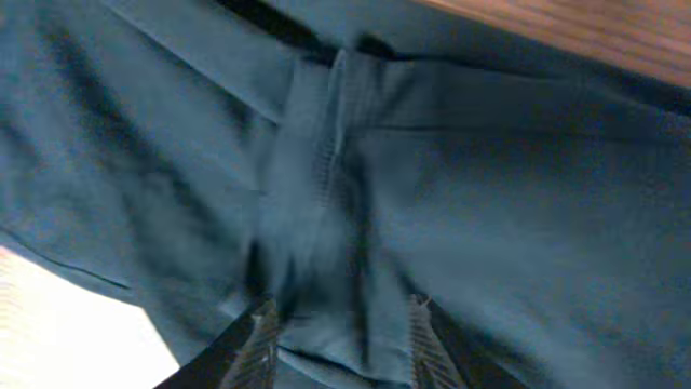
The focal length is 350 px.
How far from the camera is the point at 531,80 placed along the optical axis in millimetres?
148

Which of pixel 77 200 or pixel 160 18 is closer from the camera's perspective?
pixel 160 18

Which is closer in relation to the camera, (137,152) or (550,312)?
(550,312)

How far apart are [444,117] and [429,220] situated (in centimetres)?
4.6

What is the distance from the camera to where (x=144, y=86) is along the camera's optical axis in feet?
0.576

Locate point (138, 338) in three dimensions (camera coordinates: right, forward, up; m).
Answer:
(-0.121, 0.207, -0.087)

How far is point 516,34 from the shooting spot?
149 millimetres

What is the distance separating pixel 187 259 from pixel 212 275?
0.016 meters

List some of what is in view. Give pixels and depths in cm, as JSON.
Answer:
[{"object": "dark cloth", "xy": [323, 195], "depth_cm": 16.1}]

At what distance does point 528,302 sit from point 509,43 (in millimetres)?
114

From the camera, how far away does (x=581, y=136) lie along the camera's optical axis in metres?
0.146

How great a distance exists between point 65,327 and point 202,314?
0.101 meters

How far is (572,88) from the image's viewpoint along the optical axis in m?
0.146

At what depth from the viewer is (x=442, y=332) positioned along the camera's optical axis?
7.1 cm

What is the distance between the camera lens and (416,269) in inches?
6.45

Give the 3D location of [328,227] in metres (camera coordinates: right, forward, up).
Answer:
(-0.006, 0.163, -0.016)

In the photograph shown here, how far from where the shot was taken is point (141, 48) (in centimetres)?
17.2

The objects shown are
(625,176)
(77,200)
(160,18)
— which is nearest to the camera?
(625,176)
